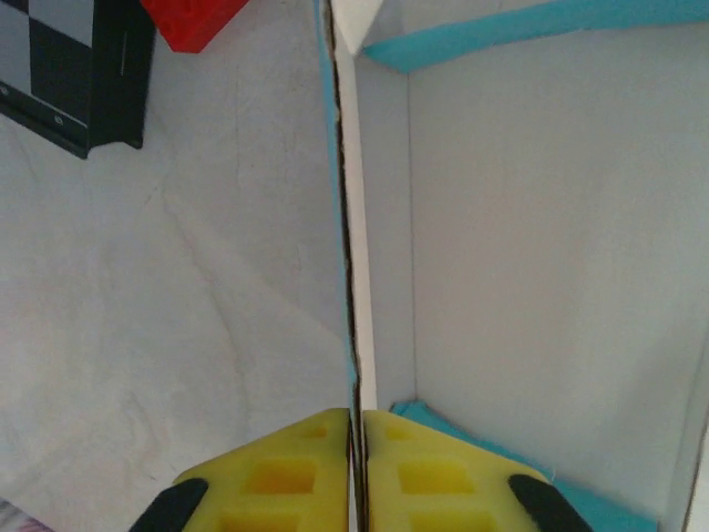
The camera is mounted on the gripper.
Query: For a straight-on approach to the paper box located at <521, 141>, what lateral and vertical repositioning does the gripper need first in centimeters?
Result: right: 7.6cm, up: 3.7cm
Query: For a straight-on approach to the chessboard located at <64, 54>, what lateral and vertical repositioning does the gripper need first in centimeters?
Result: left: 14.7cm, up: 7.3cm
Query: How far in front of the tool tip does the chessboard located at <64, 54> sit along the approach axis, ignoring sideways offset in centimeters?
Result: 17.5cm
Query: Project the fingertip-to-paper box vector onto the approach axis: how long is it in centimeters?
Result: 13.4cm
